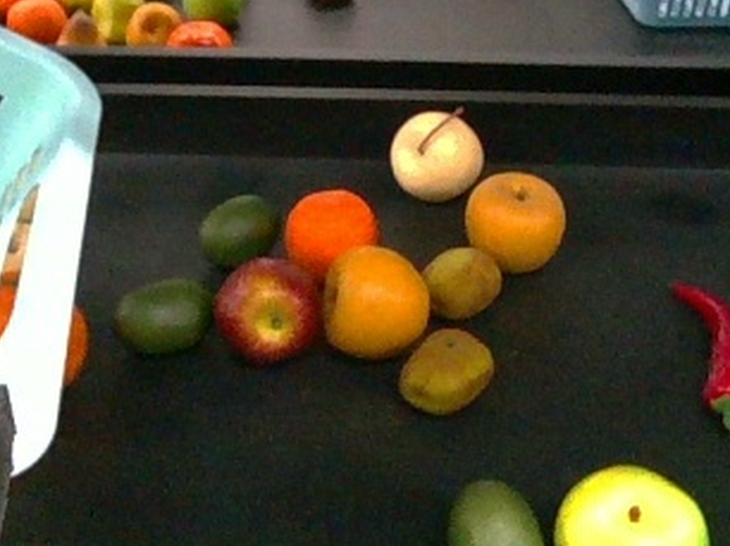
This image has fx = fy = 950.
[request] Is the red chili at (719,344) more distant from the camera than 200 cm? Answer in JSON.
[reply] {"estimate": false}
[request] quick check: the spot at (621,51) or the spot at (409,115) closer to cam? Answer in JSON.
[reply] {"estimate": "spot at (409,115)"}
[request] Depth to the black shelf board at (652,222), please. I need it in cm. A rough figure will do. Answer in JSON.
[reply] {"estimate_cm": 89}
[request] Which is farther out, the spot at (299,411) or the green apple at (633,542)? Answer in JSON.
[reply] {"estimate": "spot at (299,411)"}
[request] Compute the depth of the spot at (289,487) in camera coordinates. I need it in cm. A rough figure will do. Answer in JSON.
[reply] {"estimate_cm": 63}
